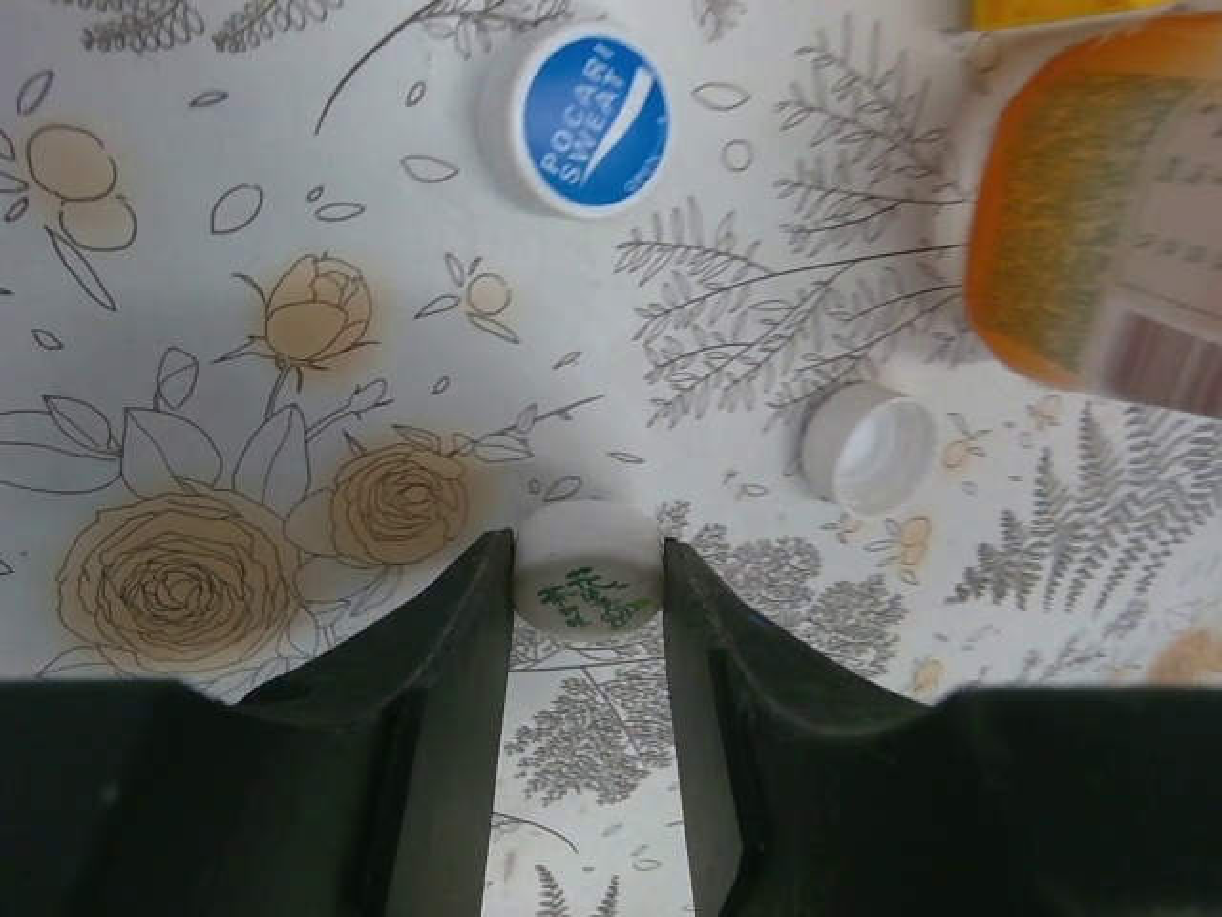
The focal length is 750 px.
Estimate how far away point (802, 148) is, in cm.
14.7
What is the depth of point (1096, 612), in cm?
26.5
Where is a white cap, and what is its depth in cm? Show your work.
Position in the image: (871, 438)
Edge pixels: (836, 503), (902, 396)
Apparent span = √((902 − 836)² + (503 − 396)²) = 126 px
Physical span ≈ 2.9 cm
Distance from the camera = focal length × physical span ÷ apparent span = 750 × 2.9 ÷ 126 = 17.3 cm
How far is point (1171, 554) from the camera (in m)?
0.27
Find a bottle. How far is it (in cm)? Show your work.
Position in the image: (1093, 285)
Edge pixels: (1089, 39), (1089, 390)
Apparent span = 390 − 39 = 351 px
Physical span ≈ 6.6 cm
Distance from the camera = focal length × physical span ÷ apparent span = 750 × 6.6 ÷ 351 = 14.1 cm
